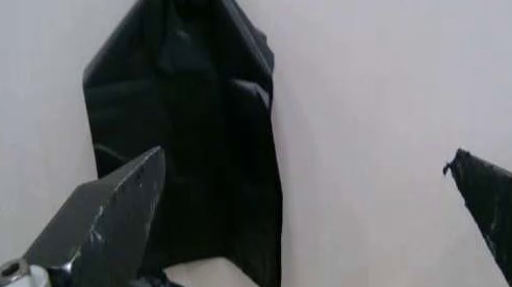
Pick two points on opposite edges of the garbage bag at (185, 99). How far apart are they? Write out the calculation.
Physical span ≈ 25.3 cm
Edge pixels: (86, 106), (271, 94)
Span in the image = √((271 - 86)² + (106 - 94)²) = 185 px
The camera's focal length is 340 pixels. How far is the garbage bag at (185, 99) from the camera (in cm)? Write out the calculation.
Depth = focal length · physical span / span in the image = 340 · 25.3 / 185 = 46.5 cm
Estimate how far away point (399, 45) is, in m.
0.482
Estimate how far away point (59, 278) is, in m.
0.069
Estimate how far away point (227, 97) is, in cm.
48.1
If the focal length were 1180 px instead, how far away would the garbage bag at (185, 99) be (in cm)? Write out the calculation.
Depth = focal length · physical span / span in the image = 1180 · 25.3 / 185 = 161.4 cm
